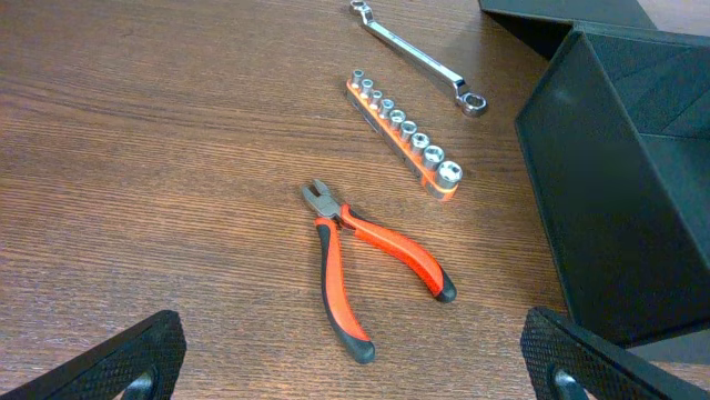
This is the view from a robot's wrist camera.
Guess how far the spot at 181,125 is from the lens.
a) 25.4 cm
b) 11.8 cm
Answer: a) 25.4 cm
depth of the spot at 343,233
a) 47.0 cm
b) 99.7 cm
c) 22.2 cm
Answer: c) 22.2 cm
Is the spot at 533,22 nearer the camera than the spot at 131,260 is?
a) No
b) Yes
Answer: a) No
What's the 3D distance the spot at 181,125 to the spot at 434,325?
a) 62.5 cm
b) 30.6 cm
c) 21.4 cm
d) 43.7 cm
Answer: c) 21.4 cm
Figure out whether the spot at 523,62 or the spot at 434,325 is nearer the camera.
a) the spot at 434,325
b) the spot at 523,62
Answer: a) the spot at 434,325
What's the camera depth reading for the spot at 526,41?
a) 53.6 cm
b) 35.9 cm
Answer: b) 35.9 cm
